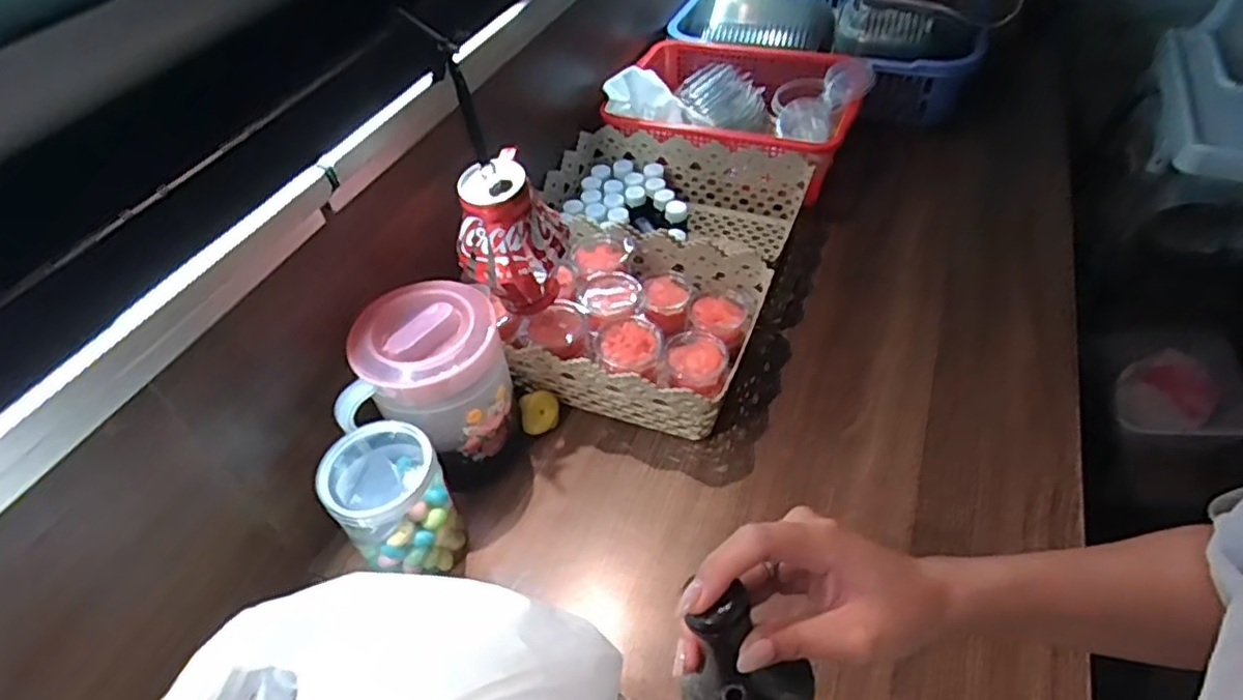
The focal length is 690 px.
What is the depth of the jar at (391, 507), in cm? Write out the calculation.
Opposite edges: (390, 420), (390, 572)
Physical span ~ 12.2 cm
Span in the image = 572 - 420 = 152 px
Distance = focal length * physical span / span in the image = 690 * 12.2 / 152 = 55.4 cm
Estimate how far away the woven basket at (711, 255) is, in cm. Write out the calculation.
Opposite edges: (715, 141), (632, 425)
Physical span ~ 33.2 cm
Span in the image = sqrt((715 - 632)**2 + (425 - 141)**2) = 296 px
Distance = focal length * physical span / span in the image = 690 * 33.2 / 296 = 77.4 cm
